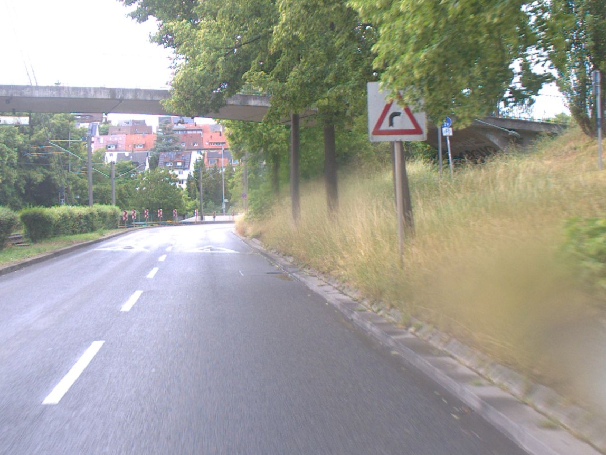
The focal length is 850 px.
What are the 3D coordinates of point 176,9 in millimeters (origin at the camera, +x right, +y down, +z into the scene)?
(-3252, -5306, 21524)

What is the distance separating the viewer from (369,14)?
37.6 feet

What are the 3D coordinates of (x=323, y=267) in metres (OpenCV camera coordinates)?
(0.42, 0.77, 17.69)

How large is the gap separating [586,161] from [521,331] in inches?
457

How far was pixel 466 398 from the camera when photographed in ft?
22.6

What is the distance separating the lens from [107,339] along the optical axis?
949 centimetres

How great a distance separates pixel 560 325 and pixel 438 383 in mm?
1215

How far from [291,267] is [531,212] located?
279 inches

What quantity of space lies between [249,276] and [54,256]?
8830 mm

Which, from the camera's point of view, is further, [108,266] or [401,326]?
[108,266]

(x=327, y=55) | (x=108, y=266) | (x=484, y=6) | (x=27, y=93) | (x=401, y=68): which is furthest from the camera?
(x=27, y=93)

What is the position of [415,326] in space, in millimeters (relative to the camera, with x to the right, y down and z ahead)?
(1255, 1064, 9756)

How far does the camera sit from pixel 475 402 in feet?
21.3

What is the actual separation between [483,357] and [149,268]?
43.9 feet

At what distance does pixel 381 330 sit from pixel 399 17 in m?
3.71

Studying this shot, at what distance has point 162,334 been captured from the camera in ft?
32.3

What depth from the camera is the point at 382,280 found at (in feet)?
39.8

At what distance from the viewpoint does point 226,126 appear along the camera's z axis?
42.0 meters

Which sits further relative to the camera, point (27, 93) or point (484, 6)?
point (27, 93)

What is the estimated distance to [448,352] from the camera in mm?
8122

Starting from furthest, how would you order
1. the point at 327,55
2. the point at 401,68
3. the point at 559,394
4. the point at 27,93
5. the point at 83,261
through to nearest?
the point at 27,93 → the point at 83,261 → the point at 327,55 → the point at 401,68 → the point at 559,394

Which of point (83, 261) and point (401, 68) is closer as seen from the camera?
point (401, 68)

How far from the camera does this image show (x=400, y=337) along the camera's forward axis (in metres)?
9.36
